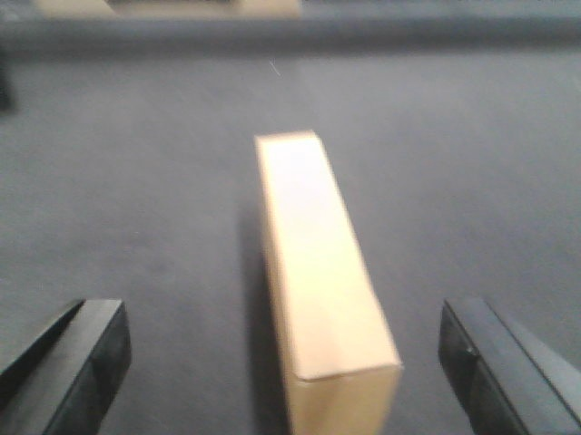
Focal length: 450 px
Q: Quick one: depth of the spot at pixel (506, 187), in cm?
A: 59.6 cm
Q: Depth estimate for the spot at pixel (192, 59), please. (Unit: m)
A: 0.849 m
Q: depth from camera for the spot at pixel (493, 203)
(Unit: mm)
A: 571 mm
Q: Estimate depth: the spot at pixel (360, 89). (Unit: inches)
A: 30.9 in
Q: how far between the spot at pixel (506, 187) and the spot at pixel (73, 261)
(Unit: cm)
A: 53.8 cm
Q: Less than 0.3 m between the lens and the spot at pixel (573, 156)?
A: No
